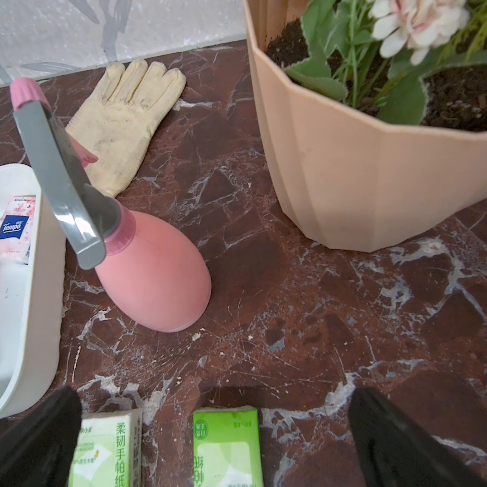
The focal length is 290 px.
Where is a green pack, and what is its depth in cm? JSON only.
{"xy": [225, 429], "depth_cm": 22.1}
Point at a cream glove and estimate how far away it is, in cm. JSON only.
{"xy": [115, 121], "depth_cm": 40.4}
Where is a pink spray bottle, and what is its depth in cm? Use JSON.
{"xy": [149, 266], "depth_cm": 19.0}
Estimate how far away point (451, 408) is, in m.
0.225
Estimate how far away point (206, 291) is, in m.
0.272
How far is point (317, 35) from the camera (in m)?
0.150
